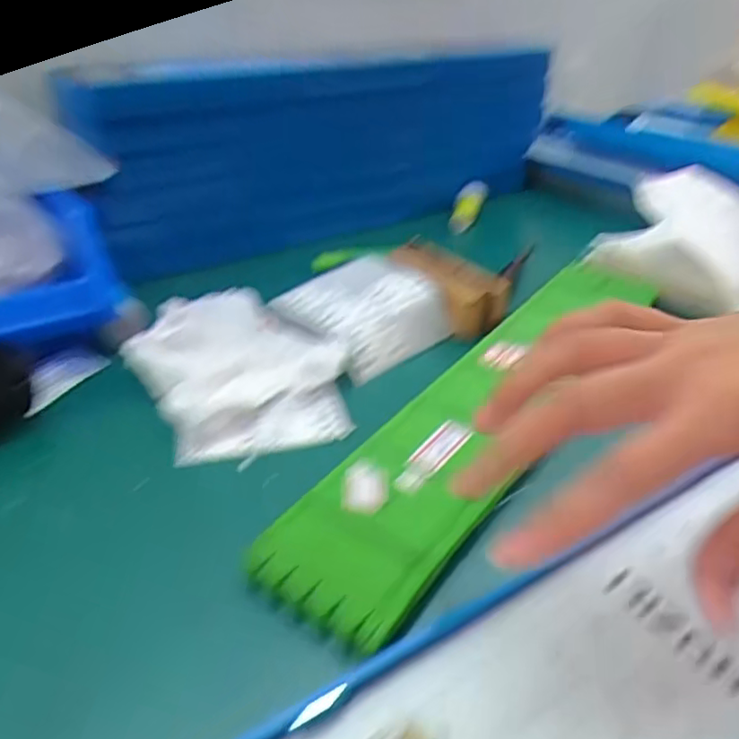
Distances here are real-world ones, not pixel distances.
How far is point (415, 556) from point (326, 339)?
0.524ft

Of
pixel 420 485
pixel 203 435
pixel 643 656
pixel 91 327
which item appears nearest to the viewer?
pixel 643 656

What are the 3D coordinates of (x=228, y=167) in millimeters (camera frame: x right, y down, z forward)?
(-109, -156, 484)

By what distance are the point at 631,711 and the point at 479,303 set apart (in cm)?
25.0

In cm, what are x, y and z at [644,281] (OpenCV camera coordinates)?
(20.3, -6.5, 46.5)

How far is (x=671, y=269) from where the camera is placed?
47.0cm

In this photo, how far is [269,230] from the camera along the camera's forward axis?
531 millimetres

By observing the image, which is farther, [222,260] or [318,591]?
[222,260]

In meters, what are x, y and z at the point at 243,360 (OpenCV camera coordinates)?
(-0.074, -0.006, 0.368)

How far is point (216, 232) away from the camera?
0.505 m

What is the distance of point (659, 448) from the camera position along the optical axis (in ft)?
0.618

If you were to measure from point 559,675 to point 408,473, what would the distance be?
0.103 metres

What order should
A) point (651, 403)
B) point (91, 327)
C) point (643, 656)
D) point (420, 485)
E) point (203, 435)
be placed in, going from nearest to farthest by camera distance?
point (651, 403) → point (643, 656) → point (420, 485) → point (203, 435) → point (91, 327)

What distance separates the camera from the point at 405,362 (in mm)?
386

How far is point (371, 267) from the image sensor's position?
431mm

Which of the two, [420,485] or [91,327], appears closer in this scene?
[420,485]

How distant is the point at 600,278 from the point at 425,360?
0.171m

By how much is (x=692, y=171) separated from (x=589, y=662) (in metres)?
0.435

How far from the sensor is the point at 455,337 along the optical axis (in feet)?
1.342

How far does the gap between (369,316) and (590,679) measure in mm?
234

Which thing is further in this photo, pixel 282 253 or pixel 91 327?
pixel 282 253

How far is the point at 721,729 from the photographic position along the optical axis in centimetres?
19.8

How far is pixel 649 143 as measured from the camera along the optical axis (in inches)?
26.45
